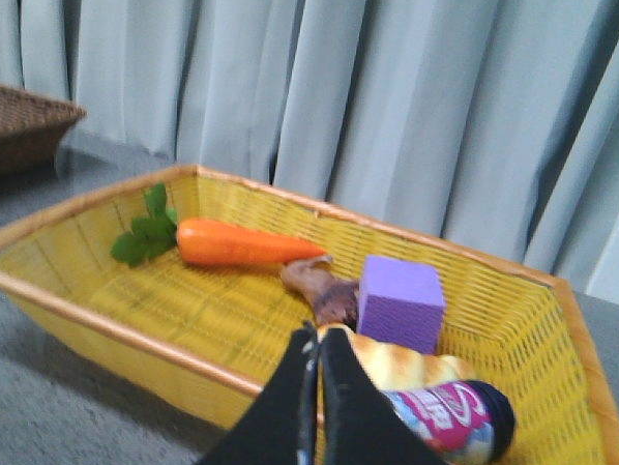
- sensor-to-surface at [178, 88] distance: 72 centimeters
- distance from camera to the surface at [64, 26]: 74 centimeters
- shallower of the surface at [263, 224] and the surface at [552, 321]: the surface at [552, 321]
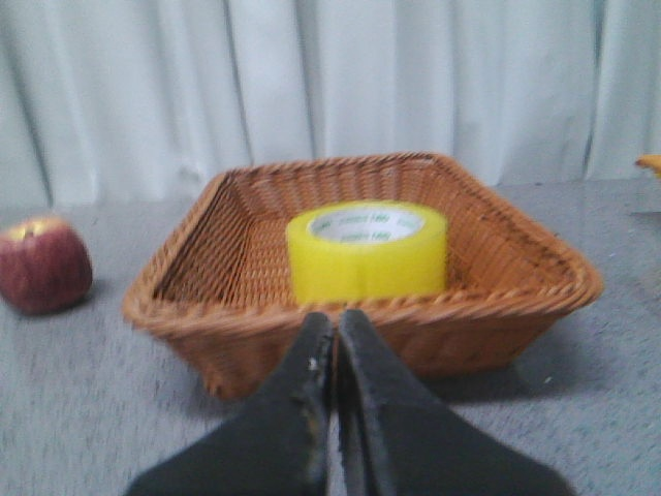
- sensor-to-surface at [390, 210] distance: 38 centimeters
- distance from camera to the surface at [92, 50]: 62 centimeters
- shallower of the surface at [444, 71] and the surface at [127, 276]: the surface at [127, 276]
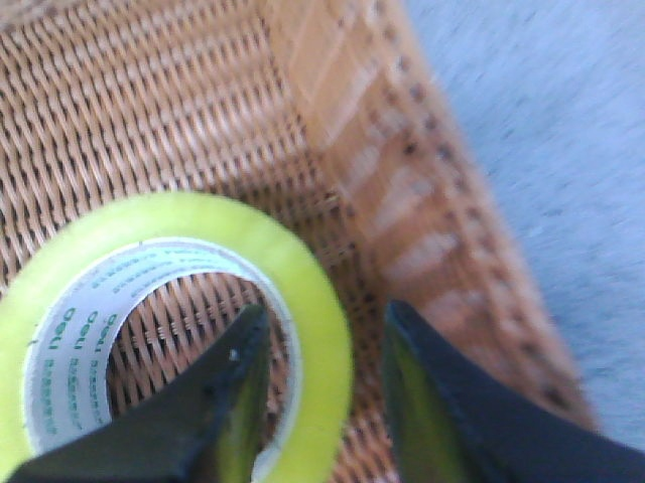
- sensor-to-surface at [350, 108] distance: 18 centimeters
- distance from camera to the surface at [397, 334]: 10 centimeters
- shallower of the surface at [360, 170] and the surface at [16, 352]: the surface at [16, 352]
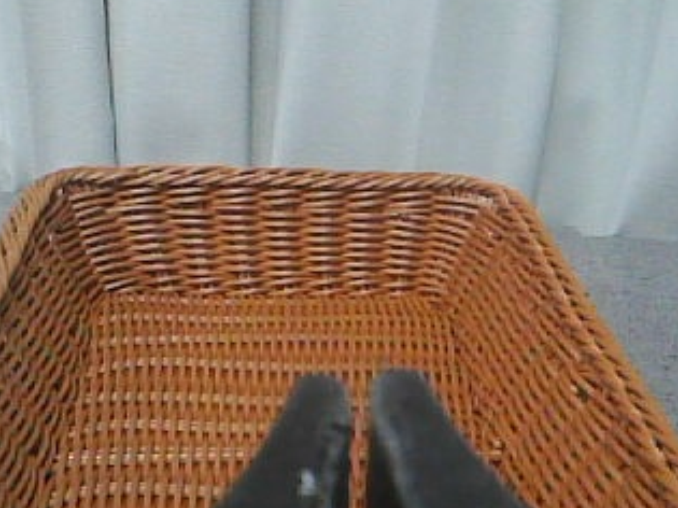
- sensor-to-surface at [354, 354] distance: 48 centimeters
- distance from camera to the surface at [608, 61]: 65 centimeters
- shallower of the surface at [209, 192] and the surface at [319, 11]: the surface at [209, 192]
